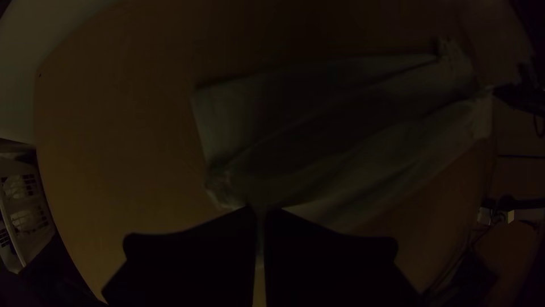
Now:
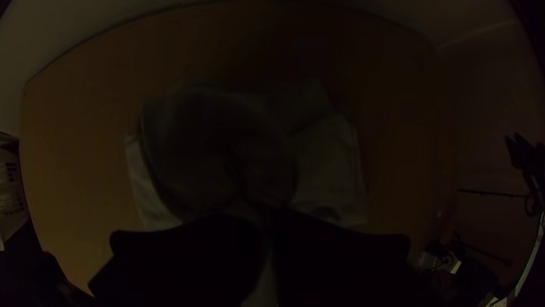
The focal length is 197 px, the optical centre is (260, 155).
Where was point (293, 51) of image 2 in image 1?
[376, 6]
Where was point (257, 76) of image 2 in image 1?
[358, 24]
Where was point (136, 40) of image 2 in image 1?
out of view
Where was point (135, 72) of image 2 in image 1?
[219, 11]
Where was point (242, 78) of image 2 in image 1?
[346, 24]
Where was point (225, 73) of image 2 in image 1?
[328, 17]
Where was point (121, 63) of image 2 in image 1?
[193, 5]
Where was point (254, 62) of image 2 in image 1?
[351, 11]
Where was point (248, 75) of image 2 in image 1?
[350, 22]
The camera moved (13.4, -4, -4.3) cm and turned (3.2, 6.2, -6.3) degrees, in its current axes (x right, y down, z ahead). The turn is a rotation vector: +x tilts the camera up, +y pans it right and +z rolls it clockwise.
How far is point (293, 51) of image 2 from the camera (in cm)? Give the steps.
In image 1: (376, 6)
Lens distortion: too large to triangulate
Estimated depth: about 27.9 cm
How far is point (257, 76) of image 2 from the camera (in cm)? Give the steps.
In image 1: (358, 24)
Lens distortion: too large to triangulate
Estimated depth: about 26.6 cm
